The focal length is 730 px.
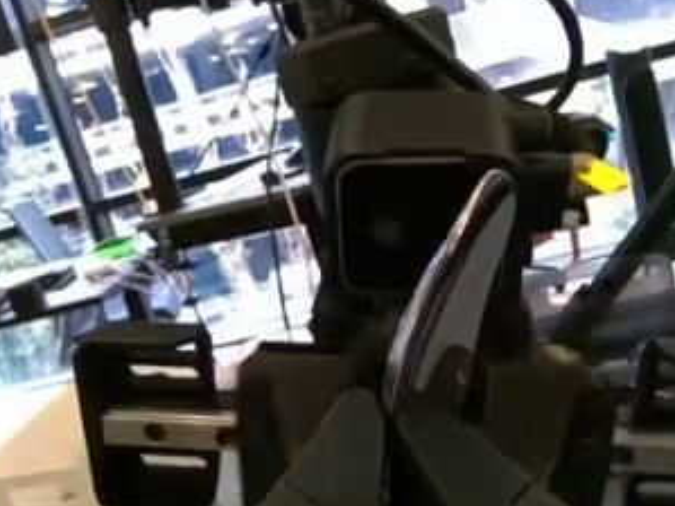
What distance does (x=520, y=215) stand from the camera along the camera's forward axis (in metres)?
0.184

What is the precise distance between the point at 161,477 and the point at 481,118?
13.2cm

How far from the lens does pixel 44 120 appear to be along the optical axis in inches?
130.20

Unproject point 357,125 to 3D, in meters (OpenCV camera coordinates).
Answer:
(0.005, -0.032, 0.185)

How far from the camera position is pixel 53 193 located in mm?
3381

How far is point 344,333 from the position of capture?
19.3cm

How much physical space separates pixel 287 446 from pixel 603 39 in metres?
3.400

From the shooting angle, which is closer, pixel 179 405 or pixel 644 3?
pixel 179 405

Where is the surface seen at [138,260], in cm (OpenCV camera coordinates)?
(-63.6, 2.7, 231.5)

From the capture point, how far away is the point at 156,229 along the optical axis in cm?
130.3

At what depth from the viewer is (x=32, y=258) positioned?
3.337 meters

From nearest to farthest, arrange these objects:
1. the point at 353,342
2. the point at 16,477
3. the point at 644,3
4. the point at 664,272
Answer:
the point at 353,342 < the point at 16,477 < the point at 664,272 < the point at 644,3

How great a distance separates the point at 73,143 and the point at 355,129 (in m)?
3.400

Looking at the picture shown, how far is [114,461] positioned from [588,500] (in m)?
0.124

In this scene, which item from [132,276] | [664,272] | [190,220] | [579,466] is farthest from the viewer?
[132,276]

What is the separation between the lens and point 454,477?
0.248 feet

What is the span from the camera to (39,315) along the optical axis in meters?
2.064

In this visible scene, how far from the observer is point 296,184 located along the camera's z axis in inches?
47.09

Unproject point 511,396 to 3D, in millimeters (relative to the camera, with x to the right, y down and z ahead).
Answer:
(38, 32, 162)

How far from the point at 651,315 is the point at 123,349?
512mm

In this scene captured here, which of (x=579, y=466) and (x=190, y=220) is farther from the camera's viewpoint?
(x=190, y=220)

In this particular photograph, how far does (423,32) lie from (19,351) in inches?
143.21

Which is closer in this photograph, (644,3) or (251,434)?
(251,434)
